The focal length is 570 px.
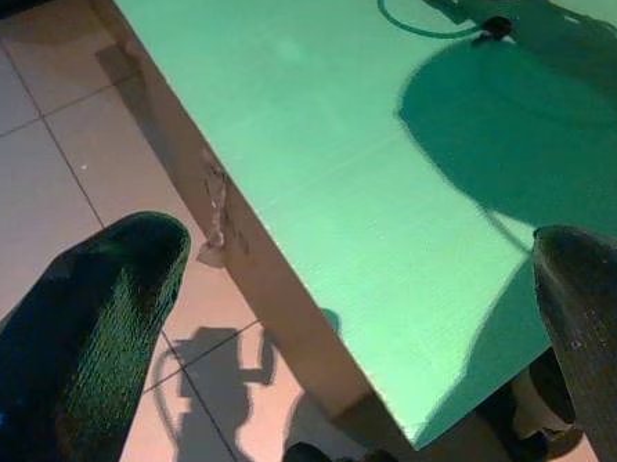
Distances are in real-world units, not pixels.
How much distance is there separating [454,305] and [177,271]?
0.890ft

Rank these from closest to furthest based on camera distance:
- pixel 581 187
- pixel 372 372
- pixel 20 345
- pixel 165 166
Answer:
pixel 20 345
pixel 372 372
pixel 581 187
pixel 165 166

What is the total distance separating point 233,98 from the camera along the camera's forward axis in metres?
0.384

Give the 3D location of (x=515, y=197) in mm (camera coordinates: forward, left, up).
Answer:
(380, -140, 23)

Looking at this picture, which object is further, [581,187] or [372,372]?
[581,187]

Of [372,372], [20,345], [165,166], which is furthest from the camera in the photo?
[165,166]

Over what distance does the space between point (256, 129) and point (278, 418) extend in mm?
546

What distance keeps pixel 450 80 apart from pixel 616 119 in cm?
12.9

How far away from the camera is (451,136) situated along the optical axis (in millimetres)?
394

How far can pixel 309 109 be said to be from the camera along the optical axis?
1.272ft

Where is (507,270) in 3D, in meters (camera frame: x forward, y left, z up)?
(0.357, -0.125, -0.025)

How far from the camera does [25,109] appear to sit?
0.963 meters

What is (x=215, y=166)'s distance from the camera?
15.28 inches

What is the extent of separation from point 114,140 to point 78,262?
94.4 cm

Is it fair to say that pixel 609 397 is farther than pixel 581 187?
No

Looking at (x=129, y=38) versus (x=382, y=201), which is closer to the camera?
(x=382, y=201)

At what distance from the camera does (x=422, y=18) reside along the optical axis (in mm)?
438

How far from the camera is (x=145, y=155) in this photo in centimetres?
94.8

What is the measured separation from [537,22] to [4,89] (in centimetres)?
89.9

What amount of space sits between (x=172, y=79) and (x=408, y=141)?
170 mm

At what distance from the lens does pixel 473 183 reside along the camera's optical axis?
0.380 meters

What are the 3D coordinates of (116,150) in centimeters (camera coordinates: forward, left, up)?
(94.8, 32.5, 13.7)

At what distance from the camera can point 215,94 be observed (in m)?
0.384
